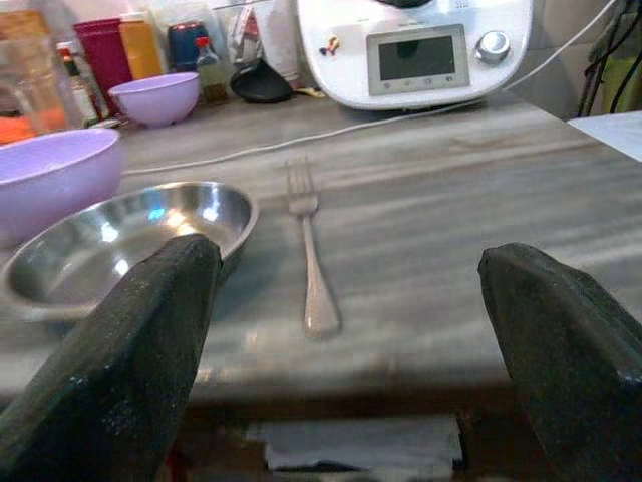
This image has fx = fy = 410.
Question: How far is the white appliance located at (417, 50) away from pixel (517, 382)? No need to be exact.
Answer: 47 centimeters

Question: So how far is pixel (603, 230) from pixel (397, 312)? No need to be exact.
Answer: 14 centimeters

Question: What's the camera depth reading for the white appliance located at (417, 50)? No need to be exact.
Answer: 48 centimeters

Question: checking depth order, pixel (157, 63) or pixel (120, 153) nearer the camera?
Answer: Pixel (120, 153)

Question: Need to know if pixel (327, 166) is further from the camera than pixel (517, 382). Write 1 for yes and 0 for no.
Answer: 1

